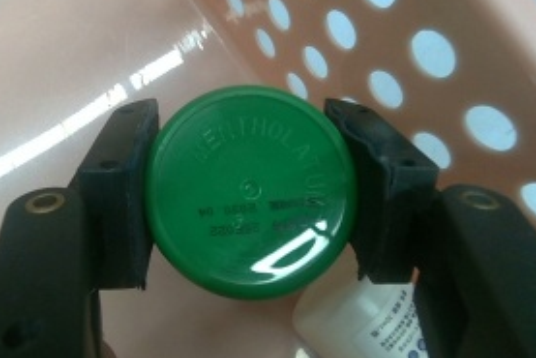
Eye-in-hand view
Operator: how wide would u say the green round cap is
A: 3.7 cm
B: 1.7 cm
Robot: A
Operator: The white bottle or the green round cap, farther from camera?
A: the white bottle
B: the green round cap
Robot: A
